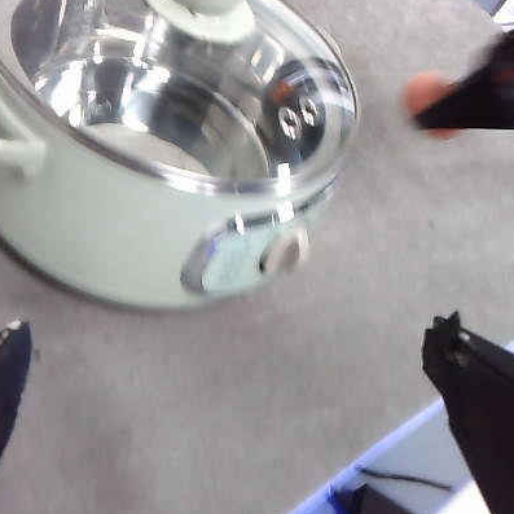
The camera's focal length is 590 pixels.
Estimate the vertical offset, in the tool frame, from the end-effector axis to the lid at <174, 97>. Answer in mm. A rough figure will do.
Up 3 mm
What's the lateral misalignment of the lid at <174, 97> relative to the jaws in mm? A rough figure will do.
Left 43 mm
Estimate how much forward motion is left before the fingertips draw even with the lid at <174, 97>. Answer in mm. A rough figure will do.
337 mm
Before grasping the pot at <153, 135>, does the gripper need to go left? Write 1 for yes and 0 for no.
1
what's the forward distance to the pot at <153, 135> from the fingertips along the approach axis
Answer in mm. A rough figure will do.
352 mm
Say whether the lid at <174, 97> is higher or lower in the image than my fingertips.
Higher
